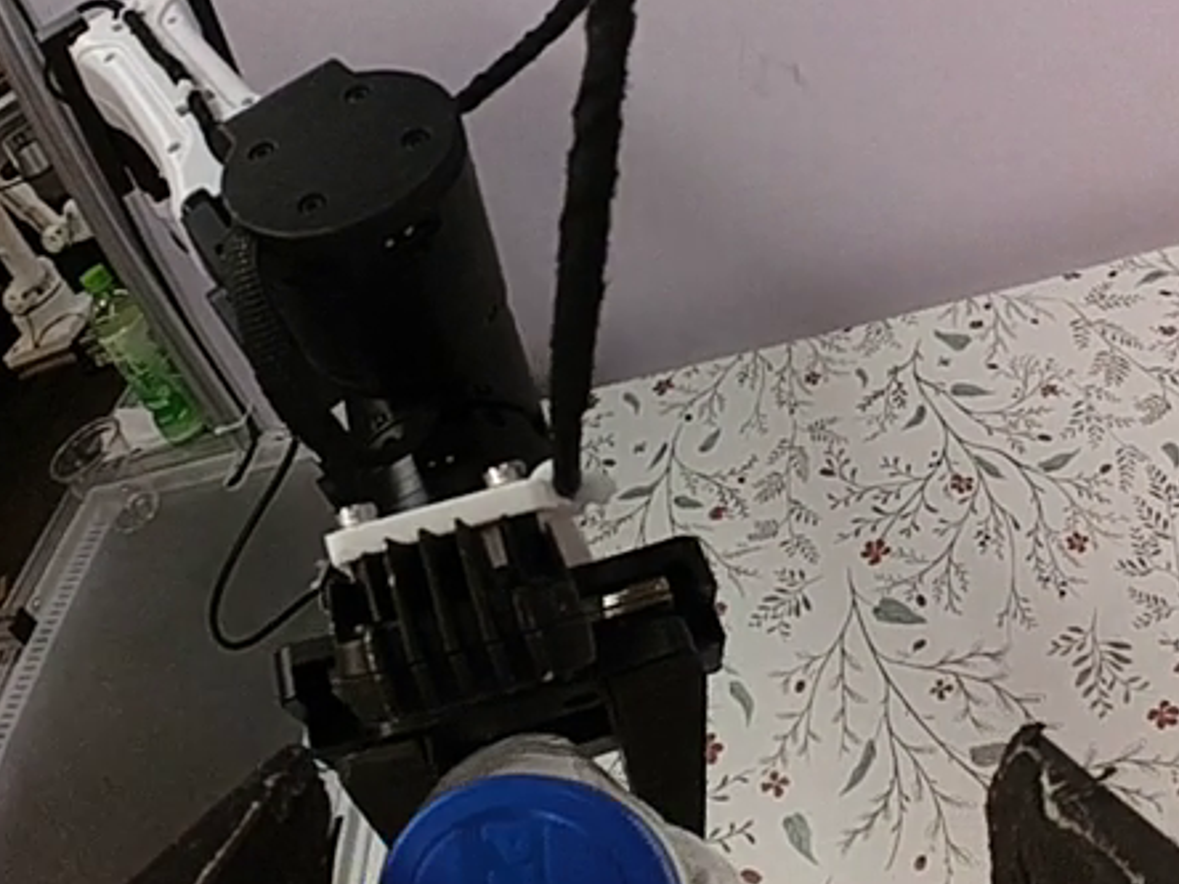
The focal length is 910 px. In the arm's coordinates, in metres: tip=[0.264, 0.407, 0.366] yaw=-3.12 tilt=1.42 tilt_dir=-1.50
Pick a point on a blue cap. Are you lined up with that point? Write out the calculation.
Blue cap: at (532, 872)
Spot straight below the gripper: below the picture
Offset right in the picture ≈ -0.010 m
Offset up in the picture ≈ -0.014 m (as if seen from straight overhead; perspective puts the point's pixel above the landing spot)
Picture right, in the arm's axes = (cos(yaw), sin(yaw)) = (cos(-3.12), sin(-3.12)) = (-1.000, -0.022)
Picture up, in the arm's axes = (-sin(yaw), cos(yaw)) = (0.022, -1.000)
Move = offset right × picture right + offset up × picture up = -0.010 × (-1.000, -0.022) + (-0.014) × (0.022, -1.000) = (0.010, 0.014) m
Target = tip + move = (0.264, 0.407) + (0.010, 0.014) = (0.274, 0.421) m
Length of the move = √(0.010² + 0.014²) = 0.017 m
Lined up (within 0.02 m)? 0.017 < 0.02, so yes
